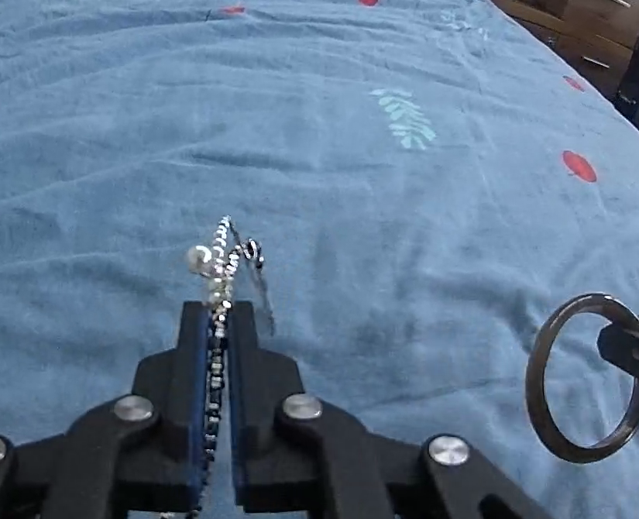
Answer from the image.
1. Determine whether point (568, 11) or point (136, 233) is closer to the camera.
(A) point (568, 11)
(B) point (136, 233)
B
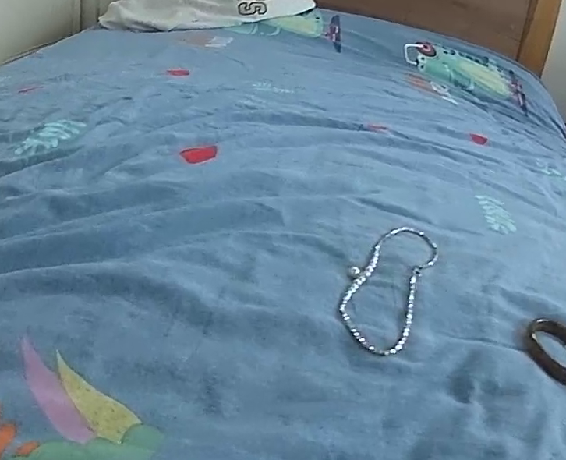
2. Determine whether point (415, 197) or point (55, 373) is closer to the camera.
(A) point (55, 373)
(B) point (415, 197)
A
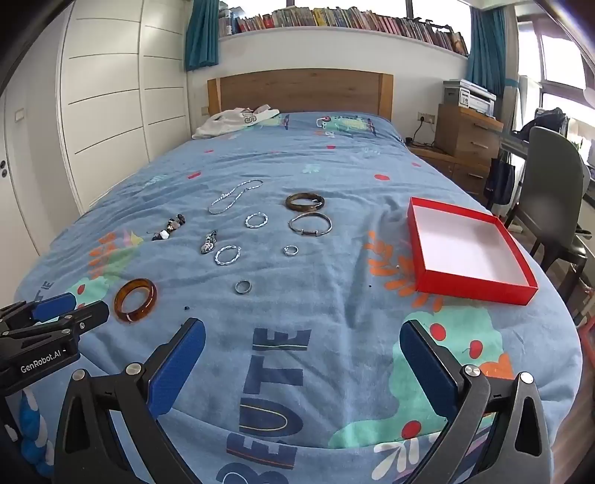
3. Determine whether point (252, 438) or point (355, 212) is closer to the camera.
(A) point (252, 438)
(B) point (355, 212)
A
